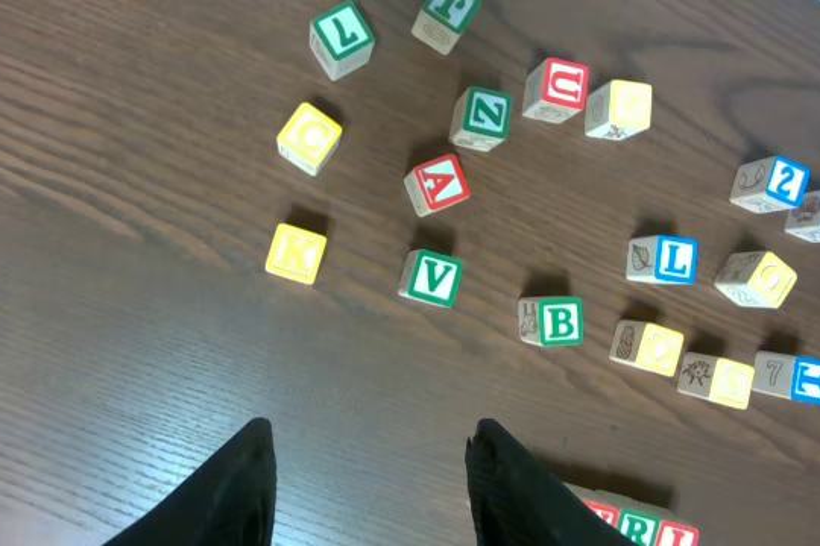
The side of the gripper that the wooden cube seen at (436, 184) is on is the right.
The distance from the fingertips to the wooden block seen at (756, 279) is 14.3 in.
For the fingertips to be even with the wooden cube seen at (436, 184), the arm must advance 9.0 in.
